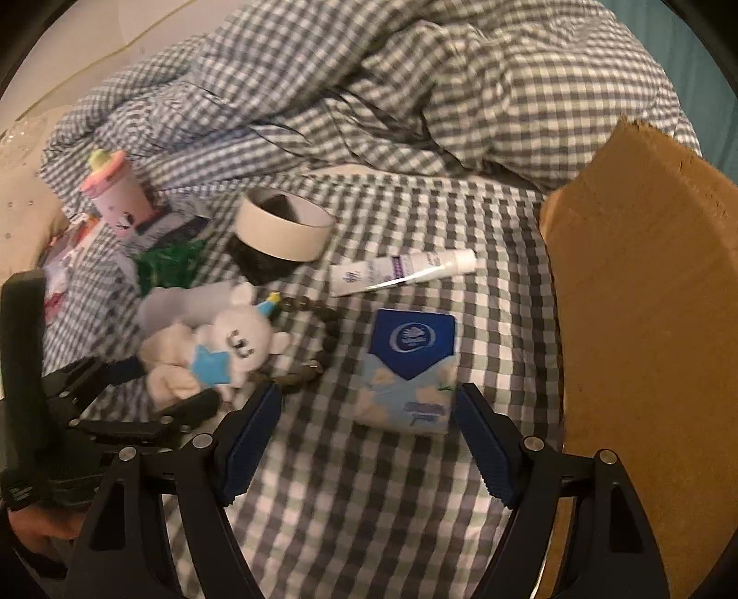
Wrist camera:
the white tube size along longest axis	118 mm
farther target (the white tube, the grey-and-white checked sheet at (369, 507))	the white tube
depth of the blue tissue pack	157 mm
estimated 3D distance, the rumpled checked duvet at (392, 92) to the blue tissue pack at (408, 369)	274 mm
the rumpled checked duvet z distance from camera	236 mm
